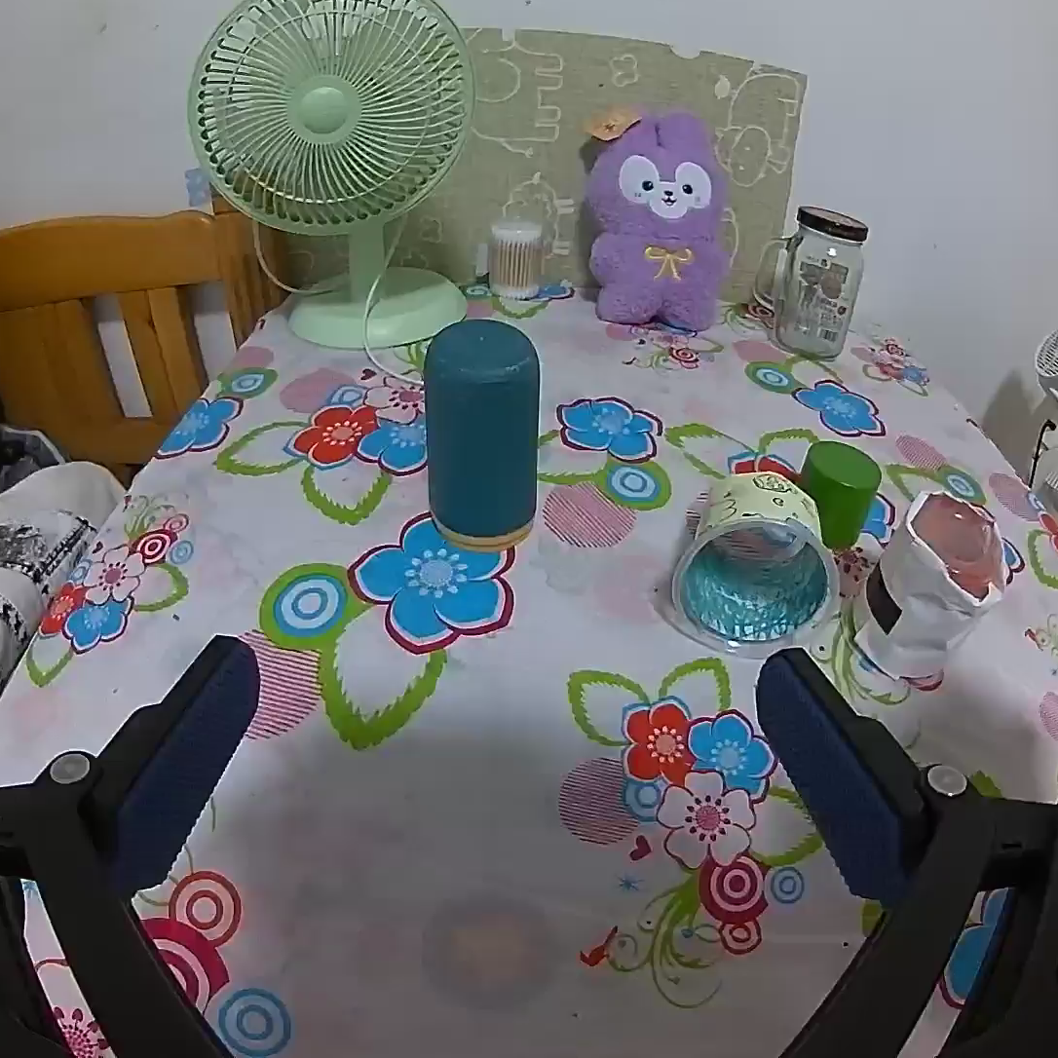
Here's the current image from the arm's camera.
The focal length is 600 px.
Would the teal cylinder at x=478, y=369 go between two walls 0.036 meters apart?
No.
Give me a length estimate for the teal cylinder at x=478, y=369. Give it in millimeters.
117 millimeters.
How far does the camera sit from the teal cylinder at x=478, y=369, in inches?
10.2 inches.
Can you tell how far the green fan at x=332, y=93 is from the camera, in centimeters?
33.8 centimeters.
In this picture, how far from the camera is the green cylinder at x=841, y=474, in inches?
12.0 inches.
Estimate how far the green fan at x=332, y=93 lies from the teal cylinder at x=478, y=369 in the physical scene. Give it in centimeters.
25.0 centimeters.
